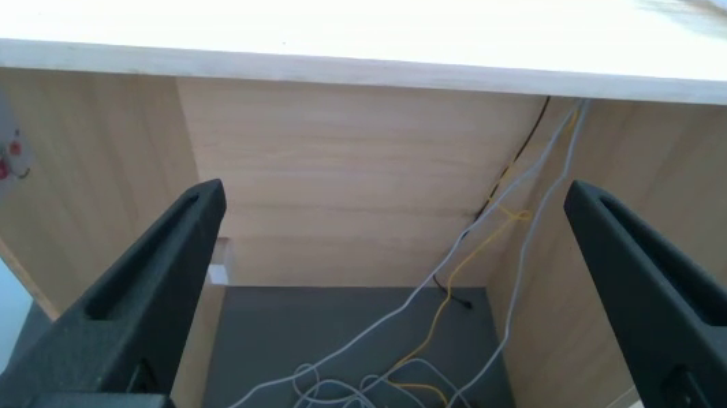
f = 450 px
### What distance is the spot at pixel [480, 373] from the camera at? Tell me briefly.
About 1104 millimetres.

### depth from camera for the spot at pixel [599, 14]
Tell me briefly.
339 millimetres, roughly.

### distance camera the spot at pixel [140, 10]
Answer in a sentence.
The depth is 266 millimetres.

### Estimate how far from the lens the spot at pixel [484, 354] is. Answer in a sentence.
It's about 1140 millimetres away.

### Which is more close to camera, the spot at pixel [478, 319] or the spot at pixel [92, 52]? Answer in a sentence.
That's the spot at pixel [92, 52].

